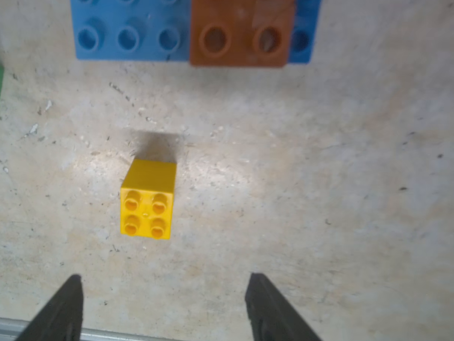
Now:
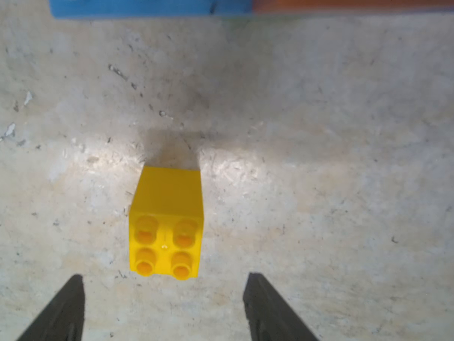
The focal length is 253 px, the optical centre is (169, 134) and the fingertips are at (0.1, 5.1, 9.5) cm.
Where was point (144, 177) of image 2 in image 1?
[133, 166]
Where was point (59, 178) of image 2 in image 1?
[69, 167]
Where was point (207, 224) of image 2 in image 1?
[182, 206]
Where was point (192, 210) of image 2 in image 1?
[167, 188]
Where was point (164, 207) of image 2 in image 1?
[146, 185]
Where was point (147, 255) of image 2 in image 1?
[133, 220]
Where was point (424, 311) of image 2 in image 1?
[357, 283]
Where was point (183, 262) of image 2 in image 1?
[159, 225]
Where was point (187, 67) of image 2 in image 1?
[166, 85]
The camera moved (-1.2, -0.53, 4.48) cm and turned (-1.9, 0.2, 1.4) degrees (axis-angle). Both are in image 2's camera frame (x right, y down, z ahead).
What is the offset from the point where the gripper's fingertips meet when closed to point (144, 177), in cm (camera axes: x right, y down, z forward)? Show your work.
Same point in image 1: (133, 166)
Lens distortion: small
Without the rotation = (133, 166) rotated by (1.9, -0.2, -1.4) degrees = (133, 158)
Disparity in y = 158 - 177 = -19 px
Pixels from centre = 158 - 134 = 24 px
Depth = (focal length × move down - pixels from centre × move ahead) / disparity = (253 × (-0.53) - 24 × 4.48) / (-19) = (-134.09 - 107.52) / (-19) = -241.61 / (-19) = 12.7 cm
Right of the camera ≈ -1.3 cm
Down from the camera ≈ 2.0 cm
Offset = (right, down, depth) - fingertips = (-1.3, 2.0, 12.7) - (0.1, 5.1, 9.5) = (-1.4, -3.1, 3.2) cm
Between the fingers? no
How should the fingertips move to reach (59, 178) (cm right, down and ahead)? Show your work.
Same point in image 1: (69, 167)
Lens distortion: small
Without the rotation = (69, 167) rotated by (1.9, -0.2, -1.4) degrees = (69, 161)
Disparity in y = 161 - 178 = -17 px
Pixels from centre = 161 - 134 = 27 px
Depth = (focal length × move down - pixels from centre × move ahead) / disparity = (253 × (-0.53) - 27 × 4.48) / (-17) = (-134.09 - 120.96) / (-17) = -255.05 / (-17) = 15.0 cm
Right of the camera ≈ -6.5 cm
Down from the camera ≈ 2.4 cm
Offset = (right, down, depth) - fingertips = (-6.5, 2.4, 15.0) - (0.1, 5.1, 9.5) = (-6.6, -2.7, 5.5) cm
Between the fingers? no
